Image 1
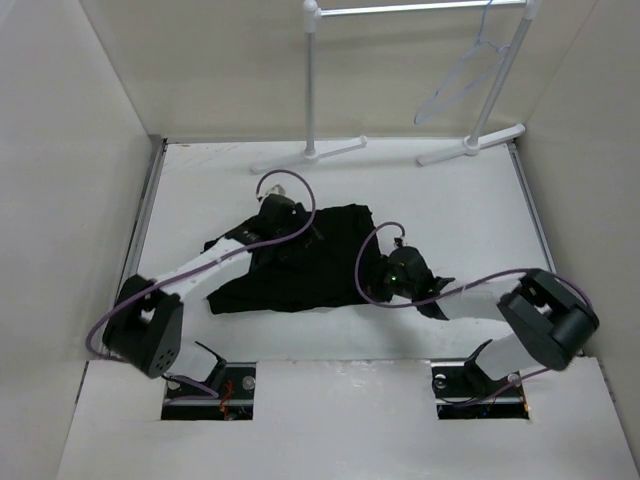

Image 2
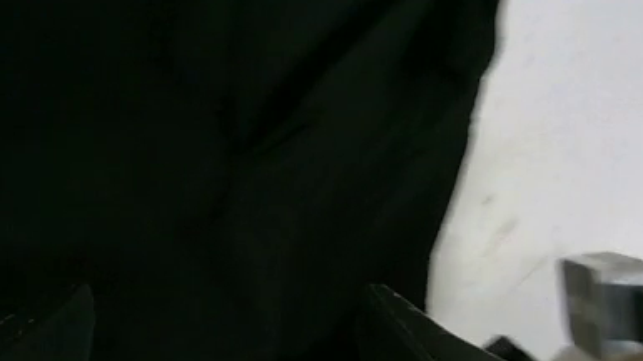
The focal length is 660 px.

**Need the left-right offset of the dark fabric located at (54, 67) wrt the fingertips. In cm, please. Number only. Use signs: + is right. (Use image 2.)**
-4.4

